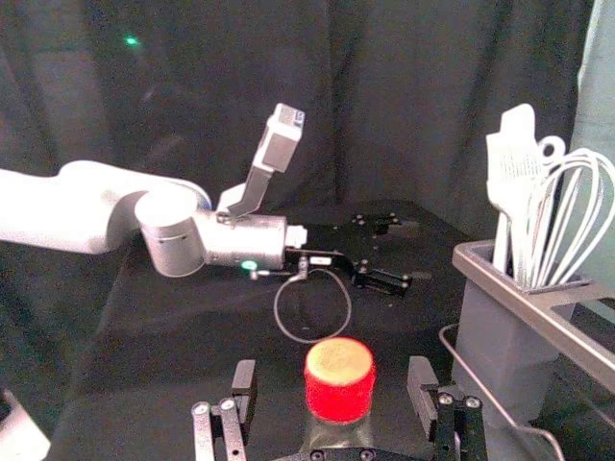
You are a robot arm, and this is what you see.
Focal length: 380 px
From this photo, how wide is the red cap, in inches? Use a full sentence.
The width across the red cap works out to 1.1 in.
